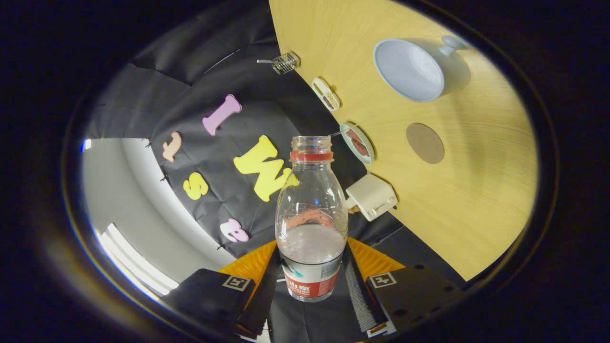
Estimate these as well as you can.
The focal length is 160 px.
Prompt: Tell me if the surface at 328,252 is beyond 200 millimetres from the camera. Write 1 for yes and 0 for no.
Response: 0

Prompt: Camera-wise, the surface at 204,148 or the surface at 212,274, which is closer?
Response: the surface at 212,274

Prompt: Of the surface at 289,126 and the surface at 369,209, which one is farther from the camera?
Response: the surface at 289,126

